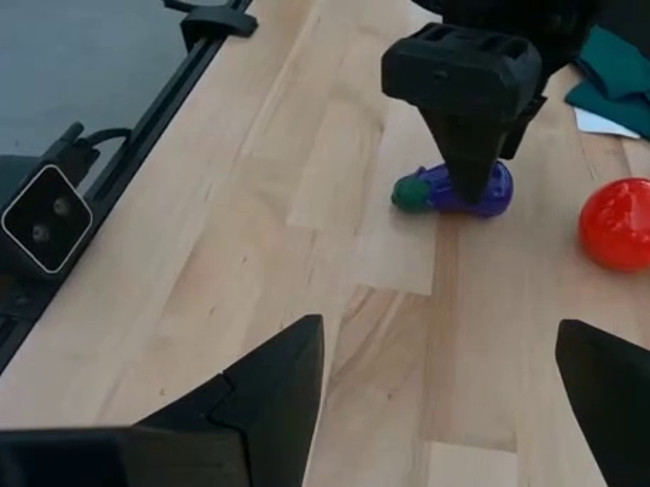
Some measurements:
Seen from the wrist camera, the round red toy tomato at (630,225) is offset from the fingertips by 12cm to the right.
